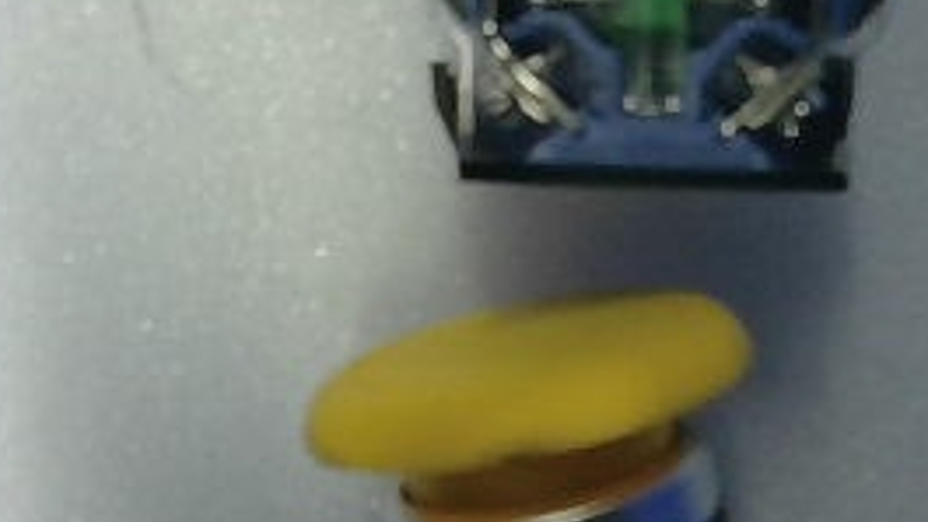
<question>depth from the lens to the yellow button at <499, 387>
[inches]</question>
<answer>around 5.2 in</answer>
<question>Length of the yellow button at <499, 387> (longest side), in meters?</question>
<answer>around 0.038 m</answer>
